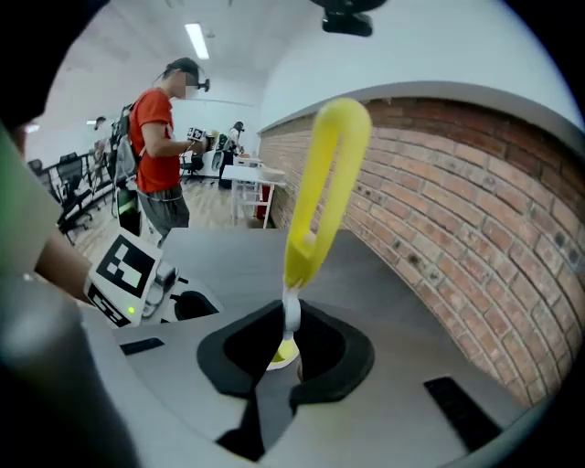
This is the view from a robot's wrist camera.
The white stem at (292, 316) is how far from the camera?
8.9cm
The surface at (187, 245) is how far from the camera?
35.1cm
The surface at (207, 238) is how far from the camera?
40.0cm
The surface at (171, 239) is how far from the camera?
35.0cm
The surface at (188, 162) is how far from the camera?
273.3cm
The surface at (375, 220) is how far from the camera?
57.2cm
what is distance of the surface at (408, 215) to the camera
43.5cm
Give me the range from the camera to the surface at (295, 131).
129.3cm
